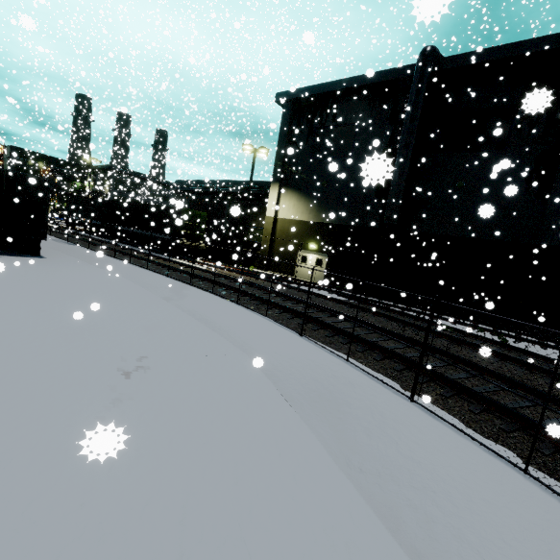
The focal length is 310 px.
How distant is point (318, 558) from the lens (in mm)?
2434

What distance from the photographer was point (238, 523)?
2.63m

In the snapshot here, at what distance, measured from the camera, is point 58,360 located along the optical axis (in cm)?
499

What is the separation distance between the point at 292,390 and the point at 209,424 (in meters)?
2.45

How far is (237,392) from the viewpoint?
493 centimetres

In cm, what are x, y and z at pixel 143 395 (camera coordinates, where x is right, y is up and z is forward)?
(-196, -166, 438)

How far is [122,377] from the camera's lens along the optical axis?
4.79 m

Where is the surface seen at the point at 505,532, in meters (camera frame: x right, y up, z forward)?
(2.42, -2.72, 3.23)

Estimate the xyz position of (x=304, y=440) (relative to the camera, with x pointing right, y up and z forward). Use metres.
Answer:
(0.32, -2.09, 3.95)

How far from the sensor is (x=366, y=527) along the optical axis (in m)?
2.81

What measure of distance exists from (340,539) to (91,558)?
6.47 ft

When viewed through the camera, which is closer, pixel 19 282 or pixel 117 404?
pixel 117 404

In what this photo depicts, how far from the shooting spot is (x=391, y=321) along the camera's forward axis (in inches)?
537

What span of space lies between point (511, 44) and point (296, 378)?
73.9ft

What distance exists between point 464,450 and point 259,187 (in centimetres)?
4166

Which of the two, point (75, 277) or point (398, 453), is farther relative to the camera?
point (75, 277)

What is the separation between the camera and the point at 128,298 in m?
9.78

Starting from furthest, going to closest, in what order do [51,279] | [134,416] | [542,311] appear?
[542,311]
[51,279]
[134,416]

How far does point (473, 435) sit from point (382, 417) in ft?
4.97

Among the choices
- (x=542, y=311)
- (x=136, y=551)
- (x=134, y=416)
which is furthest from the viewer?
(x=542, y=311)

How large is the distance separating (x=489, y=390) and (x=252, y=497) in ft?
21.7

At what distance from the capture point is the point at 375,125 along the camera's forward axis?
23159 mm
